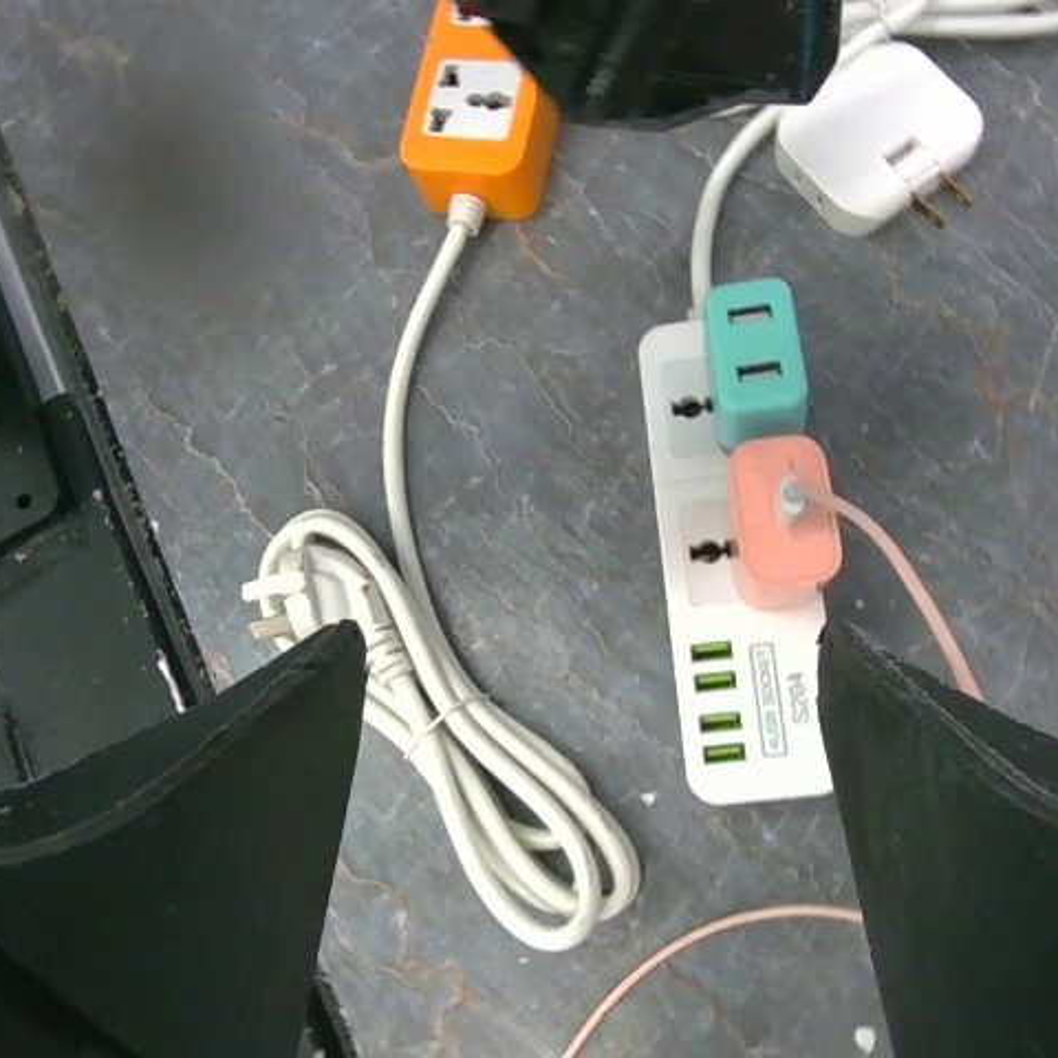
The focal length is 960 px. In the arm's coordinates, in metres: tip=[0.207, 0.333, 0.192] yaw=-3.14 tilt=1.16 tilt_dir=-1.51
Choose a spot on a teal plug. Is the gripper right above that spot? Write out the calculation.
Teal plug: pixel (757, 353)
Where the gripper would land: (664, 725)
Offset right in the image ≈ 0.032 m
Offset up in the image ≈ 0.097 m
Image right, in the arm's axes = (cos(yaw), sin(yaw)) = (cos(-3.14), sin(-3.14)) = (-1.000, -0.002)
Image up, in the arm's axes = (-sin(yaw), cos(yaw)) = (0.002, -1.000)
Move = offset right × image right + offset up × image up = 0.032 × (-1.000, -0.002) + 0.097 × (0.002, -1.000) = (-0.032, -0.097) m
Goal = tip + move = (0.207, 0.333) + (-0.032, -0.097) = (0.175, 0.236) m
Length of the move = √((-0.032)² + (-0.097)²) = 0.102 m
Lined up (within 0.02 m)? 0.102 ≥ 0.02, so no
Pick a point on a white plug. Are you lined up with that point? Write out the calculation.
White plug: pixel (873, 148)
Where the gripper would land: (664, 725)
Offset right in the image ≈ 0.081 m
Offset up in the image ≈ 0.204 m
Image right, in the arm's axes = (cos(yaw), sin(yaw)) = (cos(-3.14), sin(-3.14)) = (-1.000, -0.002)
Image up, in the arm's axes = (-sin(yaw), cos(yaw)) = (0.002, -1.000)
Move = offset right × image right + offset up × image up = 0.081 × (-1.000, -0.002) + 0.204 × (0.002, -1.000) = (-0.081, -0.204) m
Goal = tip + move = (0.207, 0.333) + (-0.081, -0.204) = (0.126, 0.129) m
Length of the move = √((-0.081)² + (-0.204)²) = 0.219 m
Lined up (within 0.02 m)? 0.219 ≥ 0.02, so no
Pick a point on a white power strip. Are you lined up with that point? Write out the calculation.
White power strip: pixel (743, 651)
Where the gripper would land: (664, 725)
Offset right in the image ≈ 0.026 m
Offset up in the image ≈ 0.020 m
Image right, in the arm's axes = (cos(yaw), sin(yaw)) = (cos(-3.14), sin(-3.14)) = (-1.000, -0.002)
Image up, in the arm's axes = (-sin(yaw), cos(yaw)) = (0.002, -1.000)
Move = offset right × image right + offset up × image up = 0.026 × (-1.000, -0.002) + 0.020 × (0.002, -1.000) = (-0.026, -0.020) m
Goal = tip + move = (0.207, 0.333) + (-0.026, -0.020) = (0.181, 0.313) m
Length of the move = √((-0.026)² + (-0.020)²) = 0.033 m
Lined up (within 0.02 m)? 0.033 ≥ 0.02, so no
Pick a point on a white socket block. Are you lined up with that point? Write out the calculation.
White socket block: pixel (477, 82)
Where the gripper would land: (664, 725)
Offset right in the image ≈ -0.065 m
Offset up in the image ≈ 0.235 m
Image right, in the arm's axes = (cos(yaw), sin(yaw)) = (cos(-3.14), sin(-3.14)) = (-1.000, -0.002)
Image up, in the arm's axes = (-sin(yaw), cos(yaw)) = (0.002, -1.000)
Move = offset right × image right + offset up × image up = -0.065 × (-1.000, -0.002) + 0.235 × (0.002, -1.000) = (0.065, -0.235) m
Goal = tip + move = (0.207, 0.333) + (0.065, -0.235) = (0.272, 0.098) m
Length of the move = √(0.065² + (-0.235)²) = 0.244 m
Lined up (within 0.02 m)? 0.244 ≥ 0.02, so no
